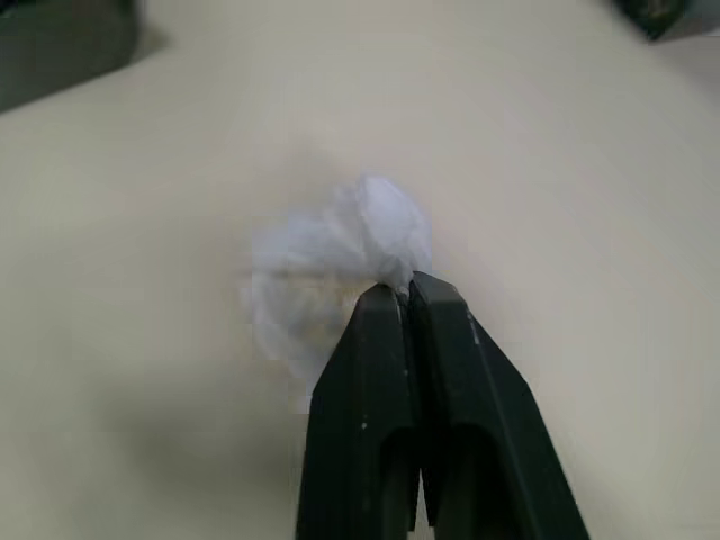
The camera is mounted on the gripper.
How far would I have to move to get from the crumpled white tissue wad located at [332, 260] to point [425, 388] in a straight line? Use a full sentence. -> In the real scene, the crumpled white tissue wad located at [332, 260] and point [425, 388] are separated by 3.9 cm, point to point.
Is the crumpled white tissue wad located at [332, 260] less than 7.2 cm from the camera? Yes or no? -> No
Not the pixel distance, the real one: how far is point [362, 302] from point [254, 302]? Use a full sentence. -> From point [362, 302] to point [254, 302] it is 3.8 cm.
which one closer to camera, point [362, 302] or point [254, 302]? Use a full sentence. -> Of point [362, 302] and point [254, 302], the camera is closer to point [362, 302].
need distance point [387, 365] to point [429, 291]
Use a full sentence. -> The distance from point [387, 365] to point [429, 291] is 1.9 cm.
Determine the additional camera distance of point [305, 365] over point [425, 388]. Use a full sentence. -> Behind point [425, 388], at a greater camera distance, sits point [305, 365], by 3.3 cm.
